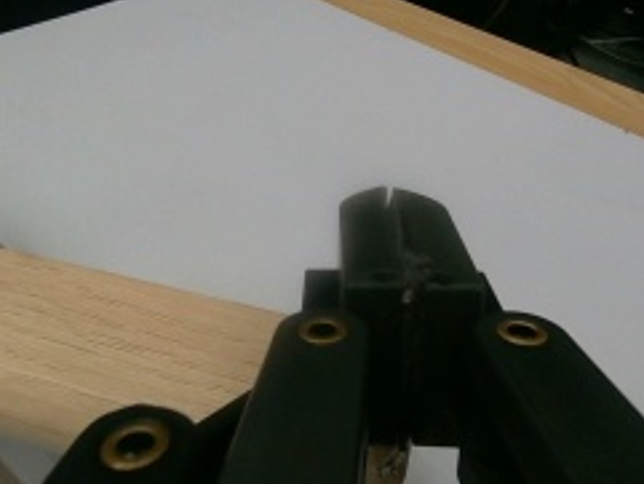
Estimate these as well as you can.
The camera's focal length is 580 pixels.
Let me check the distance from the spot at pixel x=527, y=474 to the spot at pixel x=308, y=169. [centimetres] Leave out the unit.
28.5
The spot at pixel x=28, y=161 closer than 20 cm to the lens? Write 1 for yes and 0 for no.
0
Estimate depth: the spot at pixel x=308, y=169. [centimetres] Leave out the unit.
33.2
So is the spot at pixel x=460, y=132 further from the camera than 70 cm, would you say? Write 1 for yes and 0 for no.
0
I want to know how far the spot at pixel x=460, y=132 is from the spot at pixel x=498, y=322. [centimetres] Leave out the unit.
30.6
